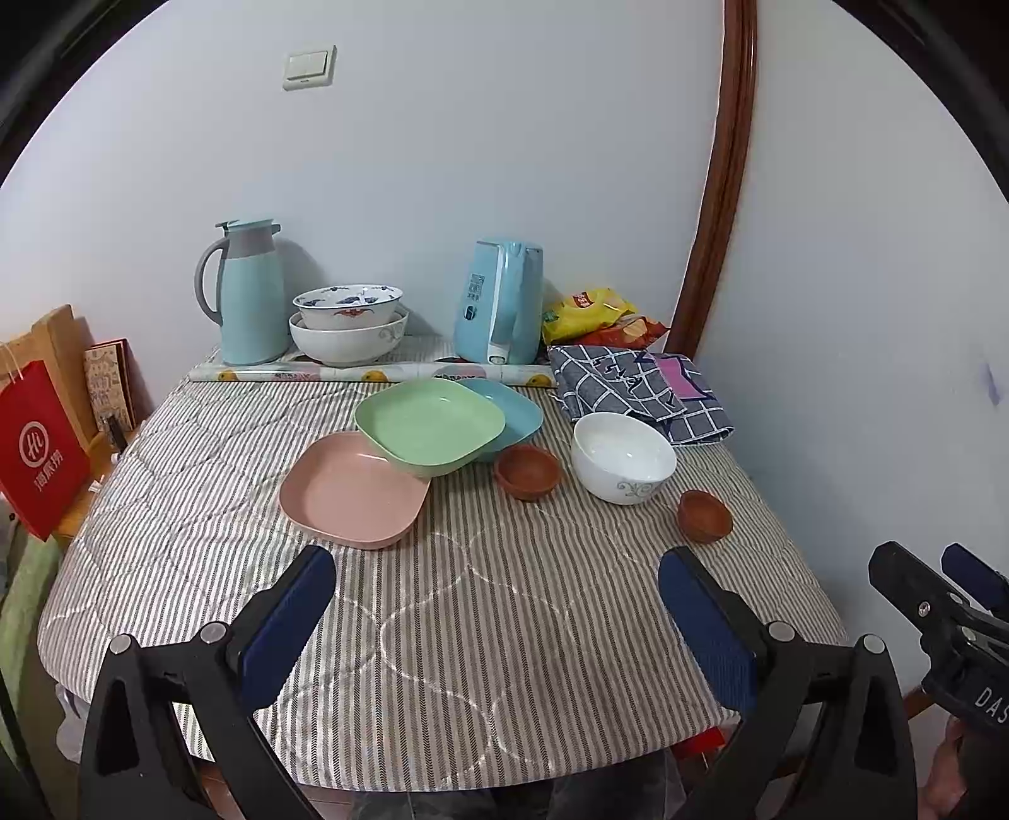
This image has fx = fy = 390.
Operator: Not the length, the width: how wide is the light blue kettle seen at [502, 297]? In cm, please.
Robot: 12.7 cm
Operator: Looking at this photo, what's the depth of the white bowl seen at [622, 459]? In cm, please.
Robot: 44.7 cm
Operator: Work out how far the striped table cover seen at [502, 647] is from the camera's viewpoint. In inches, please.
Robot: 10.6 in
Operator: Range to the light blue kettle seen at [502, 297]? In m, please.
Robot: 0.497 m
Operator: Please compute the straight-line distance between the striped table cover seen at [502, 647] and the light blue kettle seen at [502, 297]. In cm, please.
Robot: 41.9 cm
